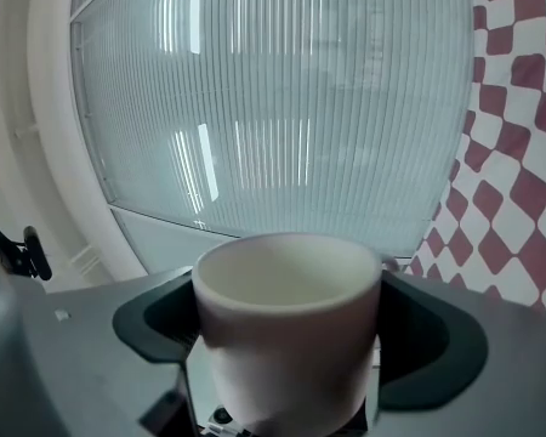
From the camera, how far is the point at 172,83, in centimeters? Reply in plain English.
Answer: It's roughly 47.8 cm from the lens.
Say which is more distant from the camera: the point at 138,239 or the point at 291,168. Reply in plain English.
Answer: The point at 138,239 is deeper.
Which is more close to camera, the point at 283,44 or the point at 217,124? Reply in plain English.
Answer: Looks like the point at 283,44.
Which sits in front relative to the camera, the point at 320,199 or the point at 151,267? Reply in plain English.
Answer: The closer one is the point at 320,199.
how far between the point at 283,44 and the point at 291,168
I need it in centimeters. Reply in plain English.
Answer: Looks like 35.6 cm.
